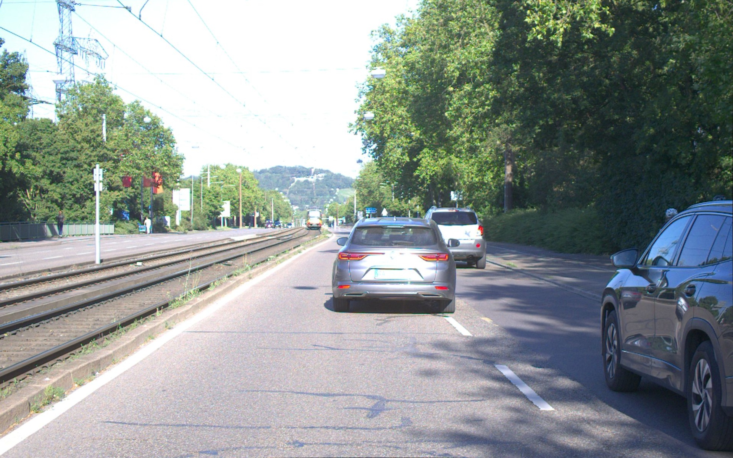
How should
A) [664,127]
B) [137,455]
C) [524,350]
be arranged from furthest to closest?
[664,127], [524,350], [137,455]

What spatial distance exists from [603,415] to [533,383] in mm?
1747

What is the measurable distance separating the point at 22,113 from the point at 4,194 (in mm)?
4822

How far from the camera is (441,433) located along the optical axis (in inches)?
365

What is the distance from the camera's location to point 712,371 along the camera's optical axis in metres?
8.31

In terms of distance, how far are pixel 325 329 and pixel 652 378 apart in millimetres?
7944

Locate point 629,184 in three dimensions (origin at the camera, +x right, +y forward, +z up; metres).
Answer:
(8.37, 41.29, 1.26)

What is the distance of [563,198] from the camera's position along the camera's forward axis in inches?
2356

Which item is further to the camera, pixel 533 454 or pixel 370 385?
pixel 370 385

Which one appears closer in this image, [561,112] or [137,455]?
[137,455]

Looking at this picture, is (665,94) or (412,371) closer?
(412,371)

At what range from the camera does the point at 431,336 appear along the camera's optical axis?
647 inches

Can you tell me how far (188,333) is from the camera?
16.5 metres

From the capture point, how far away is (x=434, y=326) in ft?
59.2

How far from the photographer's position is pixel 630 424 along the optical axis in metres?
9.82

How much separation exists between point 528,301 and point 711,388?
15.0m

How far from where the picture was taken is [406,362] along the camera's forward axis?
13.7 metres

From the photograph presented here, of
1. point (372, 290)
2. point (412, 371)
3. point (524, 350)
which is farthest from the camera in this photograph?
point (372, 290)

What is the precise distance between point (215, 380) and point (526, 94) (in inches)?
1140

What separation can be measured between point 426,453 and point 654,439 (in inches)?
70.6

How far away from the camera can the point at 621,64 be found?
132 ft

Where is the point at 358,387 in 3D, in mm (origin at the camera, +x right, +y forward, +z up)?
(-48, 11553, -1433)

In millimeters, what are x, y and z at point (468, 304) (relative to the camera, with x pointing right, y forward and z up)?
(1775, 22304, -1364)
